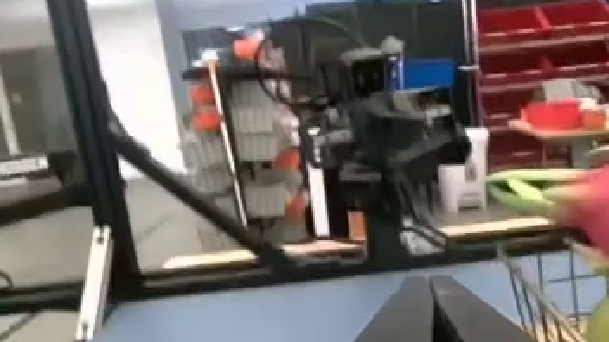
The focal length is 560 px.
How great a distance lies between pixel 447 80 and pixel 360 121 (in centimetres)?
370.3

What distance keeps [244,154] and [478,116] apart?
2.064 m

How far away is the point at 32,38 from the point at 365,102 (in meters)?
3.969

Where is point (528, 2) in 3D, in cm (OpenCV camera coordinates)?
(168.8, -126.8, 408.8)

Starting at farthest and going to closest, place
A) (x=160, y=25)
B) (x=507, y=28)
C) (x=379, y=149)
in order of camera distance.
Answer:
(x=160, y=25) → (x=507, y=28) → (x=379, y=149)

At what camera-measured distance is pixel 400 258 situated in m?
0.734

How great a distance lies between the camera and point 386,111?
57.8cm

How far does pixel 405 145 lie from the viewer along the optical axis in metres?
0.583

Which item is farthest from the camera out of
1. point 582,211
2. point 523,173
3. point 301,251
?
point 301,251

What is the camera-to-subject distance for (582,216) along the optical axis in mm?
346

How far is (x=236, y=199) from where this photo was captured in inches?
110.91

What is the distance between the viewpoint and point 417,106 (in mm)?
620

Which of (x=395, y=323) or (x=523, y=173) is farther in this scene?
(x=523, y=173)

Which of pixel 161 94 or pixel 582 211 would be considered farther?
pixel 161 94

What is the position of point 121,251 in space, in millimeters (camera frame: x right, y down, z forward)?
(-239, 108, 772)

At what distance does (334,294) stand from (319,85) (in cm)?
25.6

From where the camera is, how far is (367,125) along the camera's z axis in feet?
1.908

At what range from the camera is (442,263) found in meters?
0.726

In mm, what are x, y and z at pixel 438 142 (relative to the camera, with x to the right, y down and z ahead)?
(154, -32, 628)

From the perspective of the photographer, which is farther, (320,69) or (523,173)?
(320,69)

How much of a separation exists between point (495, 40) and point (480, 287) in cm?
375.2

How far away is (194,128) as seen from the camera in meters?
2.788

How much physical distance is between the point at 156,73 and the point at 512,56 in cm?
282.1
